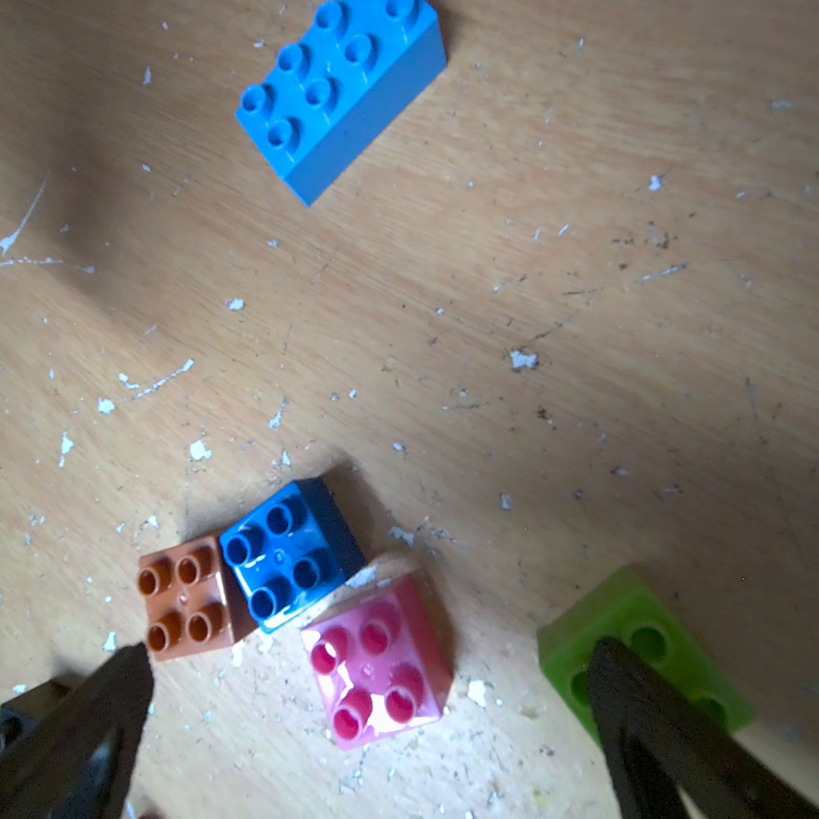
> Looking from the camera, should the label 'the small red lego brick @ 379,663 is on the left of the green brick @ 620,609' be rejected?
no
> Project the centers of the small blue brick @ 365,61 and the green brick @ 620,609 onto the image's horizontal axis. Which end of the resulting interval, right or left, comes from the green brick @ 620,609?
right
